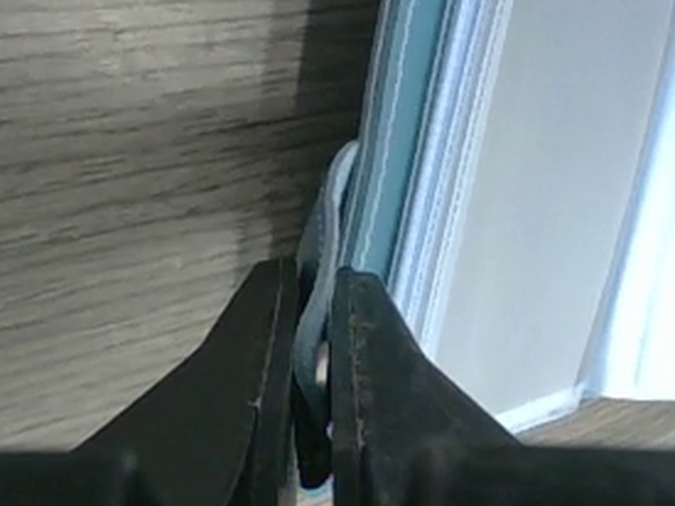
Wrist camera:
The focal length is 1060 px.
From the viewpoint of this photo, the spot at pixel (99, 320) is 0.162 m away.
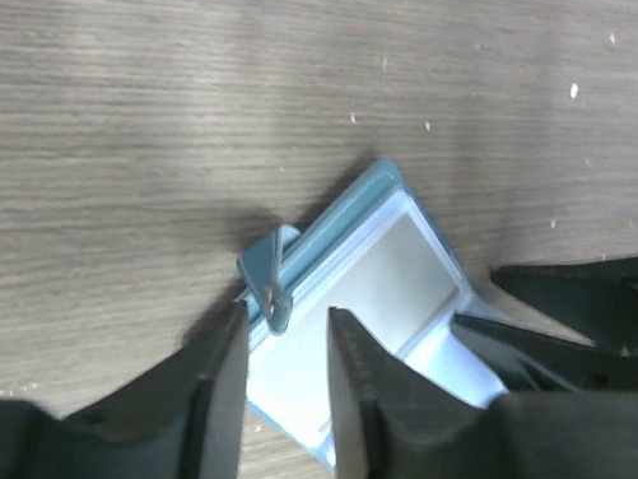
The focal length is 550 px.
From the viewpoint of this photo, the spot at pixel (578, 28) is 0.241 m away.
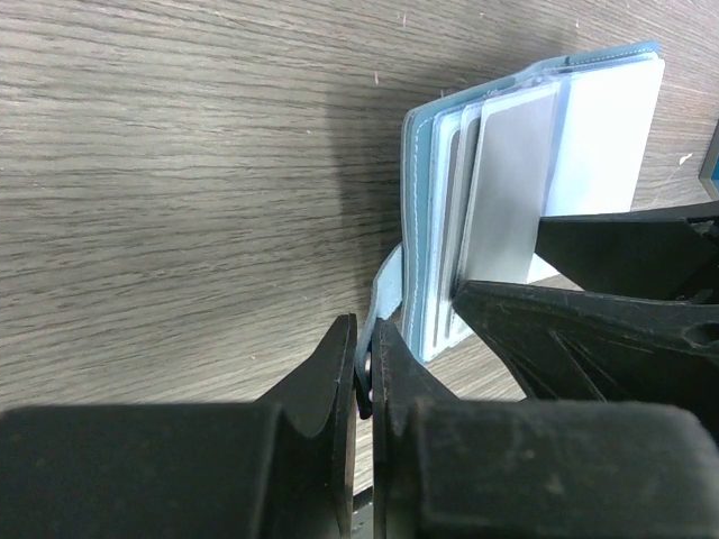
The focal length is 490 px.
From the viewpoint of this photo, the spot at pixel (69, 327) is 0.122 m away.
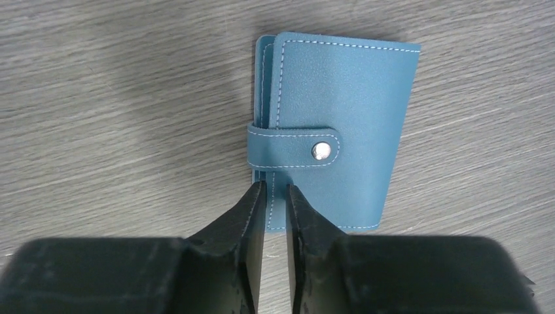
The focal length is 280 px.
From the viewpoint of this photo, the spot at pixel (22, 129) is 0.129 m away.
